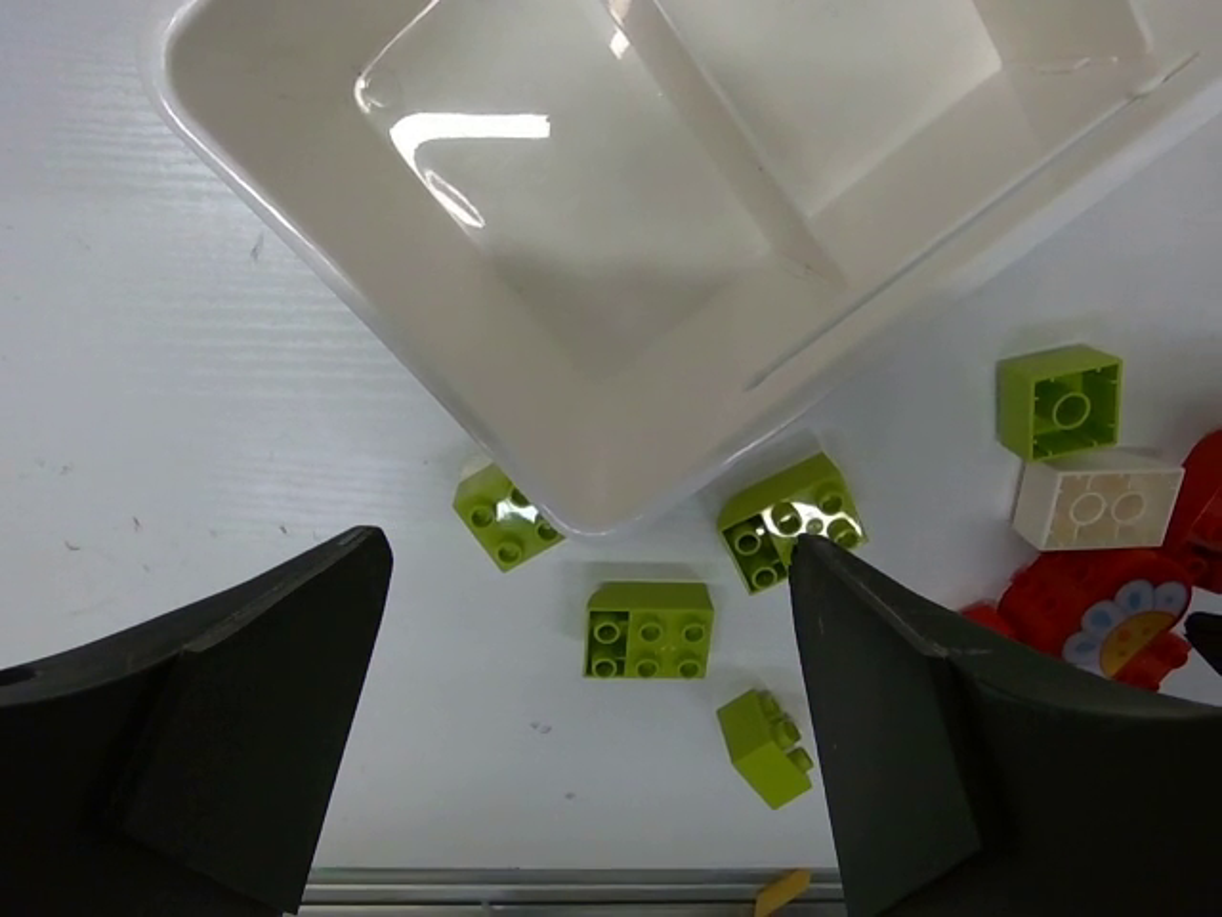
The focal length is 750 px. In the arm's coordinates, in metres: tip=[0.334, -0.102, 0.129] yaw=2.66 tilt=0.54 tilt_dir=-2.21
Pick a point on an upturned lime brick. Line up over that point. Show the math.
Upturned lime brick: at (1058, 400)
Spot straight below the gripper: (573, 484)
Offset right in the image ~ 0.166 m
Offset up in the image ~ 0.002 m
Image right, in the arm's axes = (cos(yaw), sin(yaw)) = (cos(2.66), sin(2.66)) = (-0.886, 0.463)
Image up, in the arm's axes = (-sin(yaw), cos(yaw)) = (-0.463, -0.886)
Move = offset right * image right + offset up * image up = 0.166 * (-0.886, 0.463) + 0.002 * (-0.463, -0.886) = (-0.148, 0.075) m
New position = tip + move = (0.334, -0.102) + (-0.148, 0.075) = (0.186, -0.027) m
Length of the move = sqrt((-0.148)**2 + 0.075**2) = 0.166 m
Lined up before moving (within 0.02 m)? 0.166 >= 0.02, so no
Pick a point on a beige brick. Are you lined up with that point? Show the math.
Beige brick: at (1098, 501)
Spot straight below the gripper: (573, 484)
Offset right in the image ~ 0.190 m
Offset up in the image ~ -0.036 m
Image right, in the arm's axes = (cos(yaw), sin(yaw)) = (cos(2.66), sin(2.66)) = (-0.886, 0.463)
Image up, in the arm's axes = (-sin(yaw), cos(yaw)) = (-0.463, -0.886)
Move = offset right * image right + offset up * image up = 0.190 * (-0.886, 0.463) + (-0.036) * (-0.463, -0.886) = (-0.152, 0.120) m
New position = tip + move = (0.334, -0.102) + (-0.152, 0.120) = (0.182, 0.018) m
Length of the move = sqrt((-0.152)**2 + 0.120**2) = 0.194 m
Lined up (within 0.02 m)? 0.194 >= 0.02, so no
